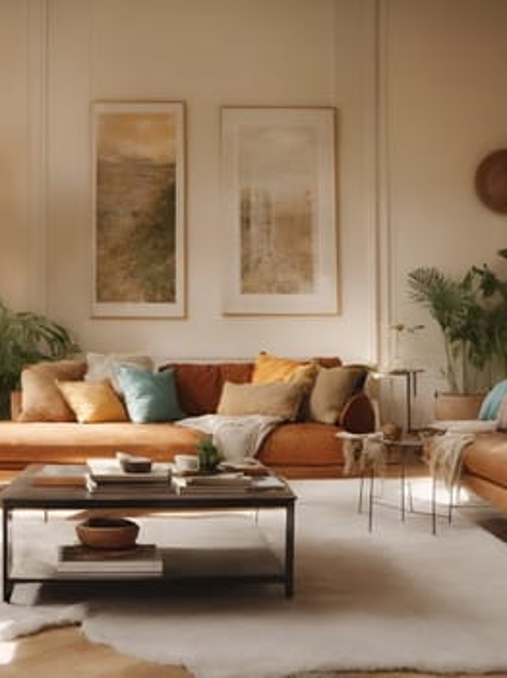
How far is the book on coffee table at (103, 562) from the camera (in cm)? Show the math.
Edges: (56, 560), (163, 560)
True size ≈ 38.0 cm
Size in pixels = 163 − 56 = 107 px
Focal length ≈ 1070 px
Depth = focal length × true size ÷ size in pixels = 1070 × 38.0 ÷ 107 = 380.0 cm
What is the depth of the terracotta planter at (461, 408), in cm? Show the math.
Edges: (433, 405), (480, 407)
True size ≈ 32.6 cm
Size in pixels = √((480 − 433)² + (407 − 405)²) = 47 px
Depth = focal length × true size ÷ size in pixels = 1070 × 32.6 ÷ 47 = 742.2 cm
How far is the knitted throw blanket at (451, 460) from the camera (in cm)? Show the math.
Edges: (450, 431), (450, 488)
True size ≈ 28.8 cm
Size in pixels = 488 − 431 = 57 px
Depth = focal length × true size ÷ size in pixels = 1070 × 28.8 ÷ 57 = 540.6 cm
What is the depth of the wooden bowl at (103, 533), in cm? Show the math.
Edges: (75, 532), (140, 532)
True size ≈ 23.6 cm
Size in pixels = 140 − 75 = 65 px
Depth = focal length × true size ÷ size in pixels = 1070 × 23.6 ÷ 65 = 388.5 cm
